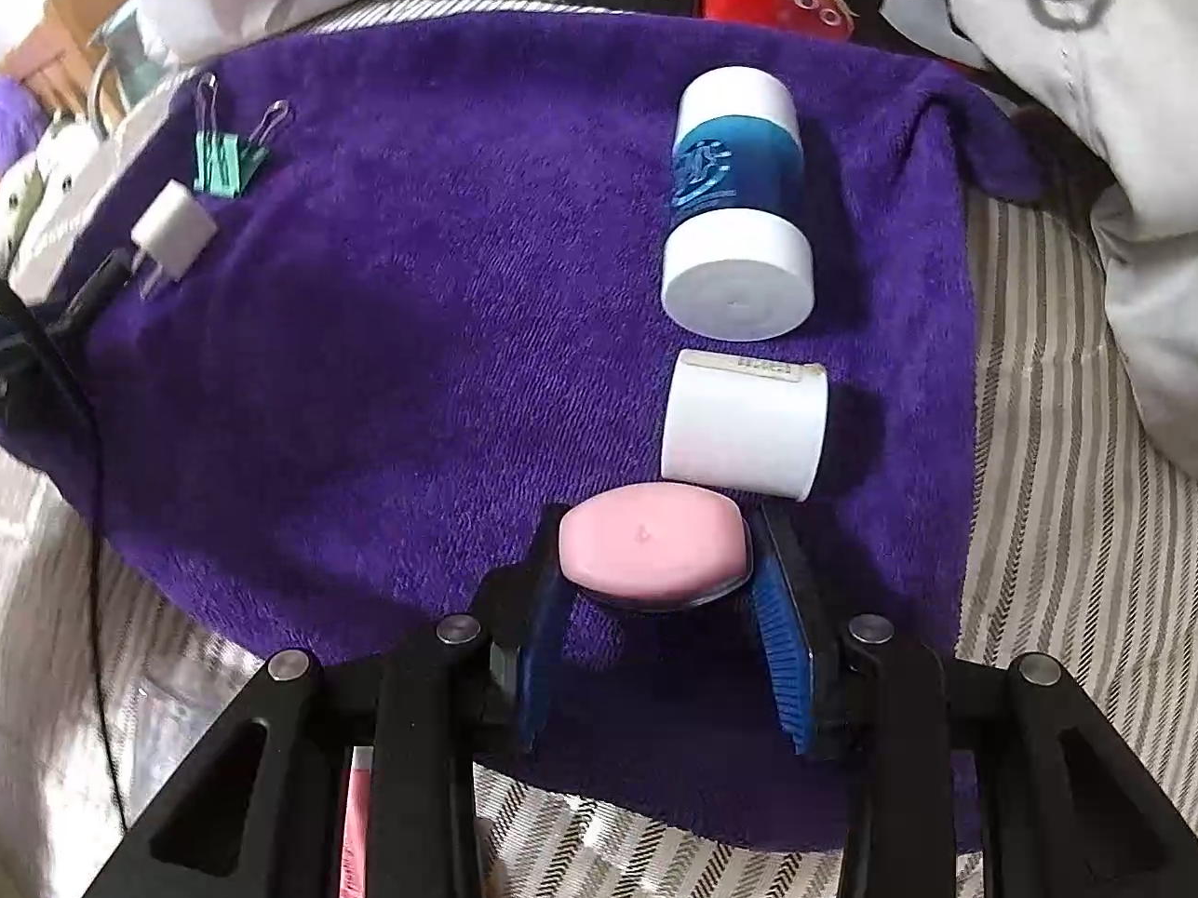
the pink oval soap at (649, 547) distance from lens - 9.4 cm
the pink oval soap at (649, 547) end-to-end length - 3.4 cm
